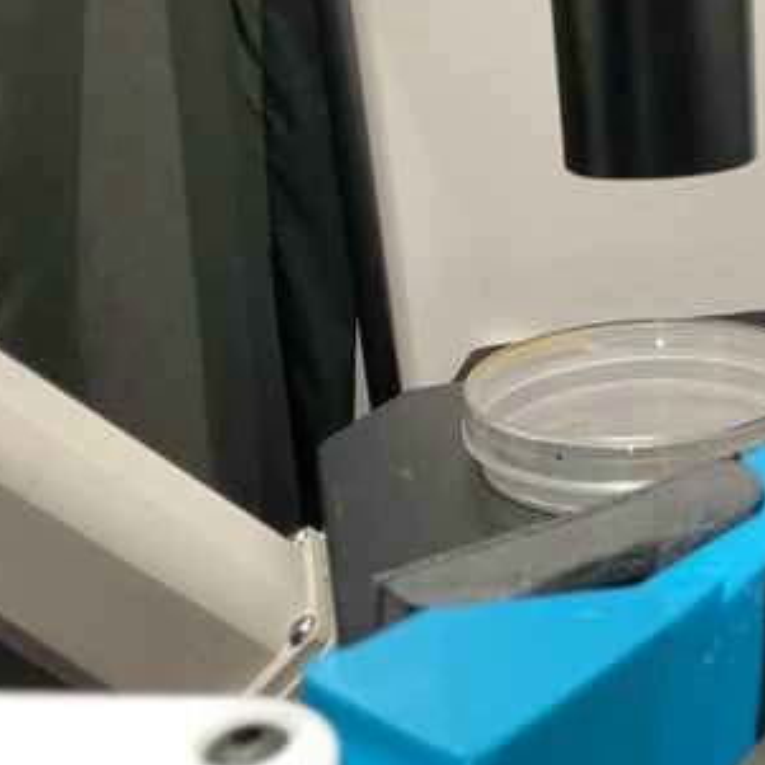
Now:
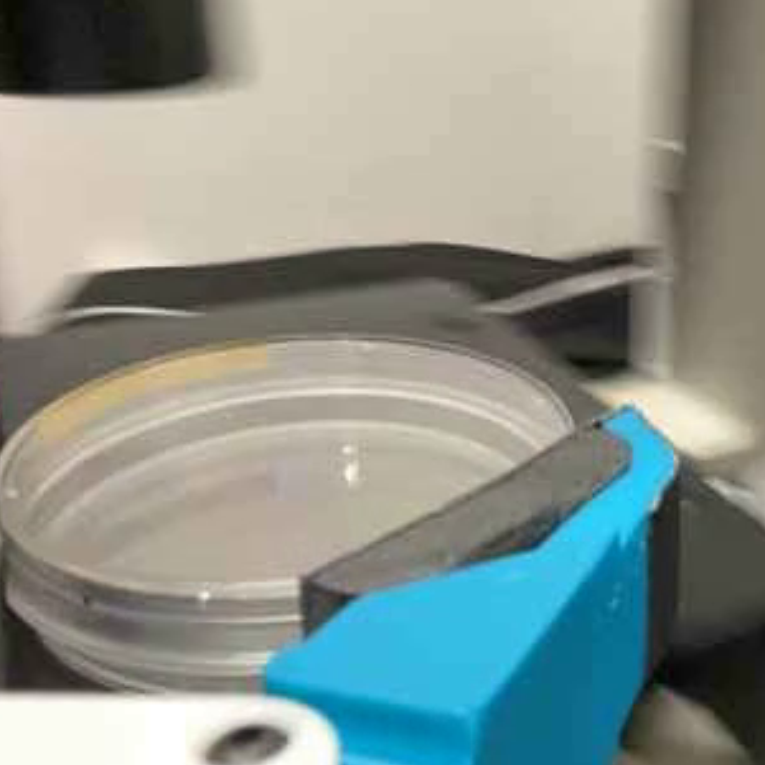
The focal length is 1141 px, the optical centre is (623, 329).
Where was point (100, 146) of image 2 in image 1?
[488, 242]
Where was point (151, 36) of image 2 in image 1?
[707, 134]
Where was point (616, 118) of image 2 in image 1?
out of view
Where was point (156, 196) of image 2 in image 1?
[532, 283]
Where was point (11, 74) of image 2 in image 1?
[616, 166]
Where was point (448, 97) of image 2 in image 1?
out of view
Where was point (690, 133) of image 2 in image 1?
out of view
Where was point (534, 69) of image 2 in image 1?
out of view
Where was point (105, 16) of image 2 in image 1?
[678, 122]
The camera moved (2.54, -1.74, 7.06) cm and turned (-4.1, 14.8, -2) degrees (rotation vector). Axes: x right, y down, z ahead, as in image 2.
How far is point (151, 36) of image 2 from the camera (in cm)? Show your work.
Match in image 1: (707, 134)
Lens distortion: small
Without the rotation = (707, 134) rotated by (4.1, -14.8, 2) degrees = (417, 43)
Shift in x = 417 - 151 = 266 px
Pixels from centre = 417 - 623 = -206 px
Depth = (focal length * move right - pixels from centre * move ahead) / shift = (1141 * 2.54 - (-206) * 7.06) / 266 = (2898.14 - (-1454.36)) / 266 = 4352.5 / 266 = 16.4 cm
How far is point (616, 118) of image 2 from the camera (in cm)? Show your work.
Match in image 1: out of view, so can't triangulate
Estimated depth: about 93.2 cm
